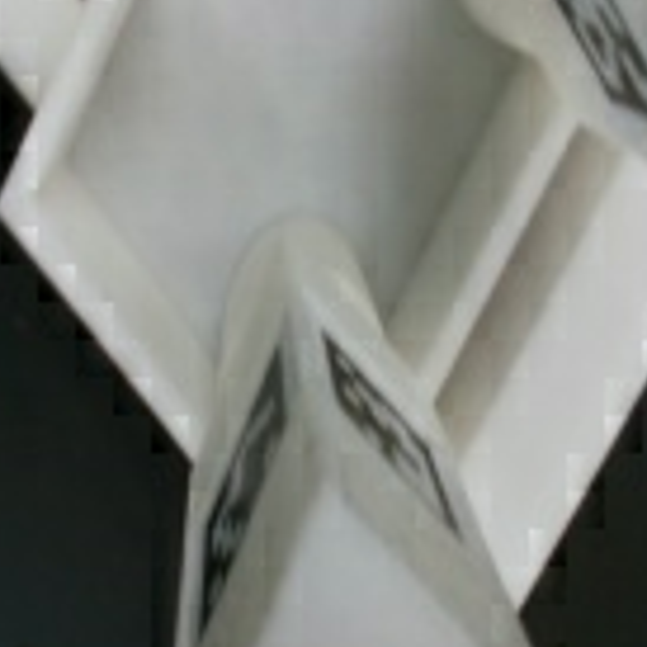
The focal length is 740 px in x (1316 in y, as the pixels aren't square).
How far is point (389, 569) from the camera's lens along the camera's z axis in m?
0.07

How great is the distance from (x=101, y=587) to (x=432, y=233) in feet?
0.28

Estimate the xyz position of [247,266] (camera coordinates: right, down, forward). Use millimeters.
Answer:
(-15, -7, 151)

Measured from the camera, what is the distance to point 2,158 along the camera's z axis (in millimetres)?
149

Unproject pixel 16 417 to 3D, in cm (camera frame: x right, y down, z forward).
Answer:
(-6.5, 1.1, 15.8)

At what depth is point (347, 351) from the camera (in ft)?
0.36

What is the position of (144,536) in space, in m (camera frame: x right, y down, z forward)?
(-0.040, 0.027, 0.164)

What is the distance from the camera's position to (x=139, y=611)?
16.7 cm

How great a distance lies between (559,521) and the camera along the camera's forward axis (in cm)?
13.9

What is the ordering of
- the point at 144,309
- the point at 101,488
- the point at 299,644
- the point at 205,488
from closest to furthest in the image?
1. the point at 299,644
2. the point at 205,488
3. the point at 144,309
4. the point at 101,488

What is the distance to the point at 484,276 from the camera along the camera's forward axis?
0.14 meters

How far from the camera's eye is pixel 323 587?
71 millimetres

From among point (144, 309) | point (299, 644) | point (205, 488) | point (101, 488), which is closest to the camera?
point (299, 644)

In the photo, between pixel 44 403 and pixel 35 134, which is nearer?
pixel 35 134

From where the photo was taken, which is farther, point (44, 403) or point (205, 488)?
point (44, 403)

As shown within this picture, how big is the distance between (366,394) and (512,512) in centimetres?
4.6

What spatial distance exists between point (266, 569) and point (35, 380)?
97mm

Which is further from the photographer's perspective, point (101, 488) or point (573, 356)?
point (101, 488)

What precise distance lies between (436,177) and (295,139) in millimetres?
30

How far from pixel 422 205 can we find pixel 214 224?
43 mm

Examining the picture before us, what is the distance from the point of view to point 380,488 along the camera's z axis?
0.08m

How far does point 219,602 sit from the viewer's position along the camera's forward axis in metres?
0.09

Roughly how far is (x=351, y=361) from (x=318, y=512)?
4.0 cm
